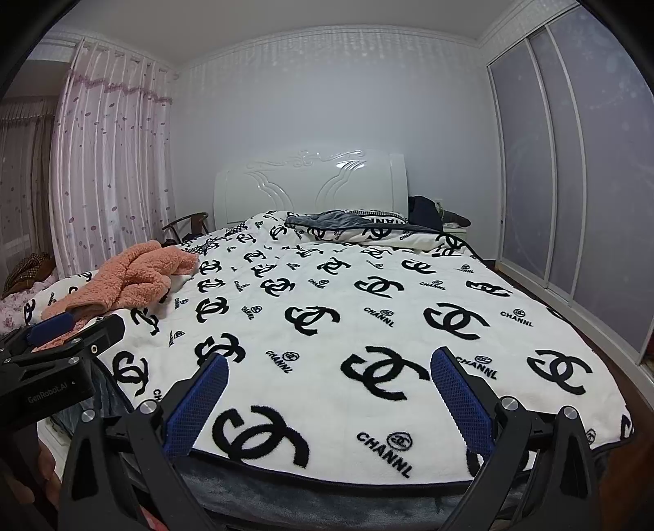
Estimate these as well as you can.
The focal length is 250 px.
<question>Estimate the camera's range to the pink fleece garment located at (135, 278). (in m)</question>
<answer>0.485m.</answer>
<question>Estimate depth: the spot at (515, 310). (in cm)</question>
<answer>39.0cm.</answer>
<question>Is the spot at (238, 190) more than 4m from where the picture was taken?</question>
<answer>No.</answer>
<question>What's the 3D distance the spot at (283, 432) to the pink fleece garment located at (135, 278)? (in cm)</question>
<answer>52.5cm.</answer>
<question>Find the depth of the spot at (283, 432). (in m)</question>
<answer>0.236m.</answer>
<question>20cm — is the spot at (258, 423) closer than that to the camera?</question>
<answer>No.</answer>
